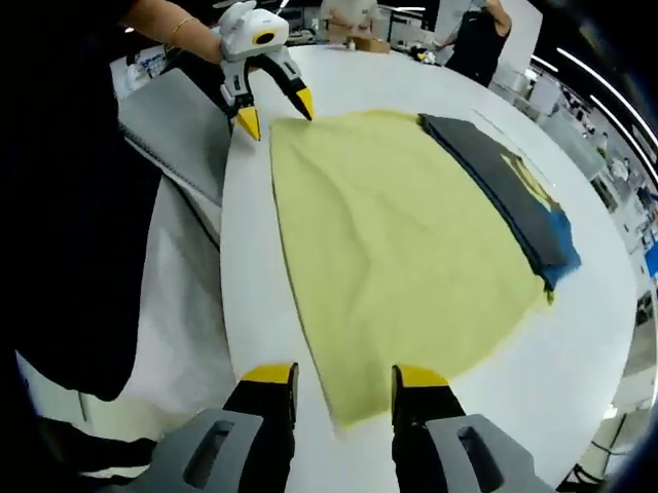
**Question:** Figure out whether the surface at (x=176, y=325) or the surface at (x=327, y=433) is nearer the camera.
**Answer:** The surface at (x=327, y=433).

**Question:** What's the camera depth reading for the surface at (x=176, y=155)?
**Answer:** 16.3 cm.

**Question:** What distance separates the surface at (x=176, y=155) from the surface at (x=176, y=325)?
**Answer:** 17.4 cm.

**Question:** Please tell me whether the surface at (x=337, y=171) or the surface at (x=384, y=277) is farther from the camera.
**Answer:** The surface at (x=337, y=171).

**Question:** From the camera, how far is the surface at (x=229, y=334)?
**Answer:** 13.9 cm.

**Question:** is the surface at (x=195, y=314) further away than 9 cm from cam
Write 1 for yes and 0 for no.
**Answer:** 1

